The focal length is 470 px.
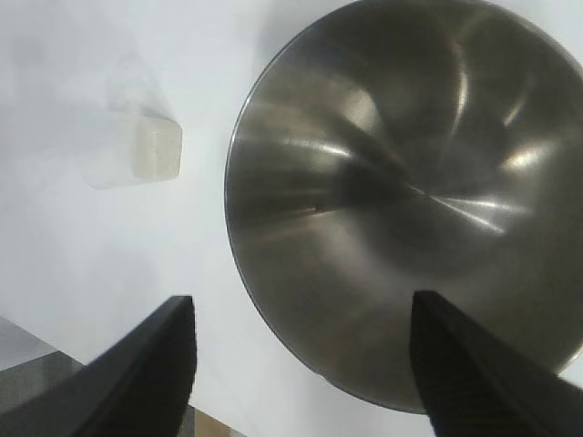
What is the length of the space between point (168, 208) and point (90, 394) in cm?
34.6

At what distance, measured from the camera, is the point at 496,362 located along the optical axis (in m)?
0.084

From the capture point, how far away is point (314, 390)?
33.8cm

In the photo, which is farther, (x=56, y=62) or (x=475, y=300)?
(x=56, y=62)

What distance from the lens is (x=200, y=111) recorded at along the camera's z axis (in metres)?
0.390

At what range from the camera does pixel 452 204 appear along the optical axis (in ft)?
0.930

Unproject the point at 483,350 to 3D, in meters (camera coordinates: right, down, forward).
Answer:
(0.035, 0.027, 0.088)

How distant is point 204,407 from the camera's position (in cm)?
39.1

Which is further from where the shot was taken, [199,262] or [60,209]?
[60,209]

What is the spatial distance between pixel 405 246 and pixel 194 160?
0.636 ft

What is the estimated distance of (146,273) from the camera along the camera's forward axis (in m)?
0.426

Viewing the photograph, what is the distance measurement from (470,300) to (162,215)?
0.867 feet

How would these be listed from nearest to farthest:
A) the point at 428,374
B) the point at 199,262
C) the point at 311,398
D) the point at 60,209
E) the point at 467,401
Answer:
the point at 467,401 → the point at 428,374 → the point at 311,398 → the point at 199,262 → the point at 60,209

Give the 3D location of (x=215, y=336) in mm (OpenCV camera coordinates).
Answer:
(-65, 105, 384)

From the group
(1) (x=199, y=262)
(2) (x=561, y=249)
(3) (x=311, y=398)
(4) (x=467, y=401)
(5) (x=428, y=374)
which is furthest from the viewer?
(1) (x=199, y=262)

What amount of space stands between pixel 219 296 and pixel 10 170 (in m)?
0.325

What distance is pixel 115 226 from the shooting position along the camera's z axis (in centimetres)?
44.7

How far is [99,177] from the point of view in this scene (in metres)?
0.379

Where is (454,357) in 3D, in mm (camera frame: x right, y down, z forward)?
(32, 30, 94)

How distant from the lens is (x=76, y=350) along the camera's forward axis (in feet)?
1.569

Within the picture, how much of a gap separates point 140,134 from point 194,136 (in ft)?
0.149

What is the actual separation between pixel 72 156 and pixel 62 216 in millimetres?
64

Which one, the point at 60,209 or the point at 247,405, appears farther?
the point at 60,209
